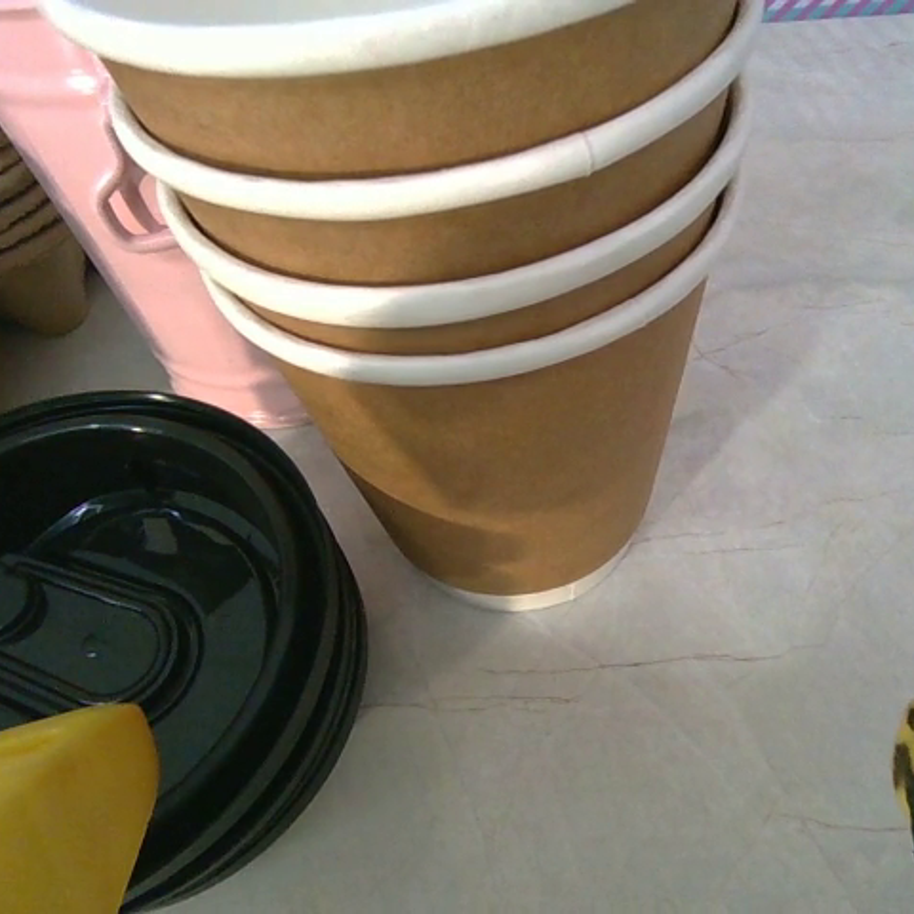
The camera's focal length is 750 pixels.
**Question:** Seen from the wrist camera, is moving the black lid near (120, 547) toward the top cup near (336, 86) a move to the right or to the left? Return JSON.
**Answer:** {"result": "right"}

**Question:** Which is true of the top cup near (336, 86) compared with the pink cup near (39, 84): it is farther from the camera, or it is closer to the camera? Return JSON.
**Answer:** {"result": "closer"}

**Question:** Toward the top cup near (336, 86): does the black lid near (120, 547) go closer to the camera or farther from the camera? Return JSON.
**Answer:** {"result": "closer"}

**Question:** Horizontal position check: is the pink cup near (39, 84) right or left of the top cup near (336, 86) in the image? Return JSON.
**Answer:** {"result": "left"}

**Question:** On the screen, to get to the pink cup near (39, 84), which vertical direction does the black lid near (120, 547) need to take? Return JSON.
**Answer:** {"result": "up"}

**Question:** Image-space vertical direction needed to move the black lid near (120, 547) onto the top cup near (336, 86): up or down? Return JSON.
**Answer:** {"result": "up"}

